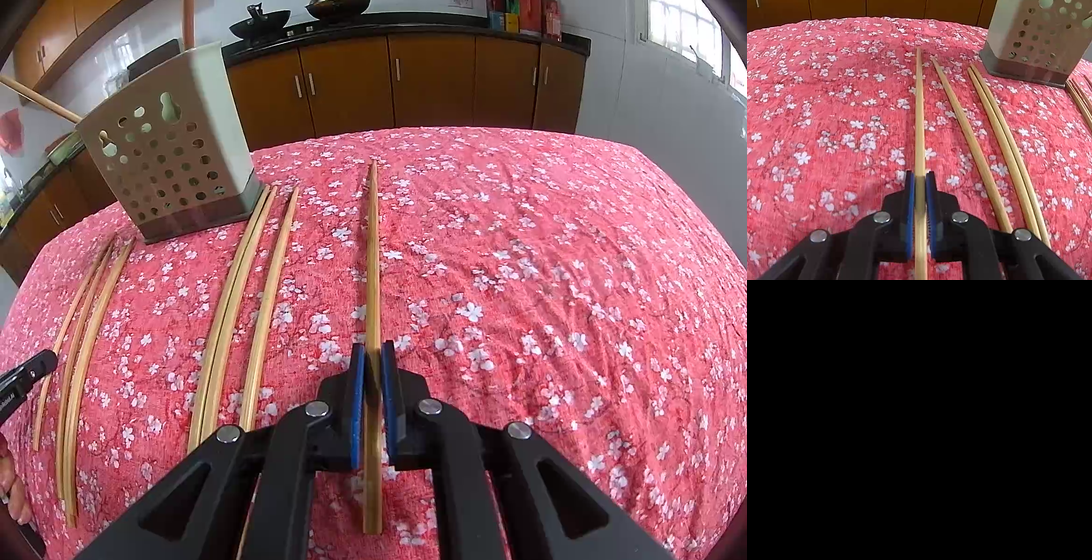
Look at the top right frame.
- Check which of the spot at pixel <976, 144> and the spot at pixel <874, 23> is farther from the camera.
- The spot at pixel <874, 23>.
- Depth check: which is nearer the camera, the spot at pixel <802, 251> or the red floral table at <771, 128>?
- The spot at pixel <802, 251>.
- In this image, is the spot at pixel <970, 9> over 90 inches away from the camera?
- No.
